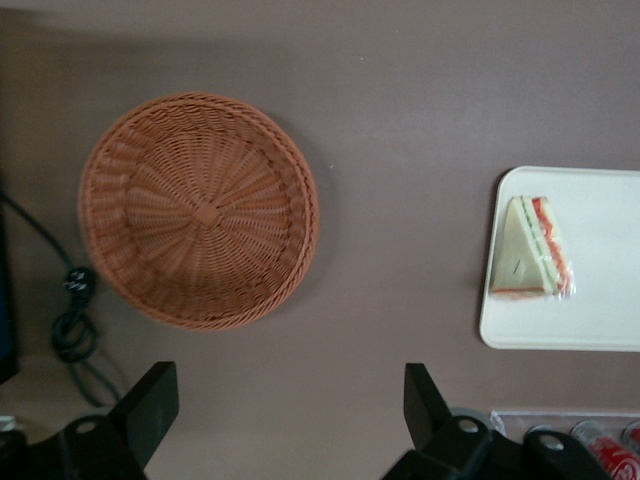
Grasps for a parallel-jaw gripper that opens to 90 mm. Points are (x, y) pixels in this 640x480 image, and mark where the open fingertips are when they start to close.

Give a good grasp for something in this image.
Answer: [[54, 308], [94, 316]]

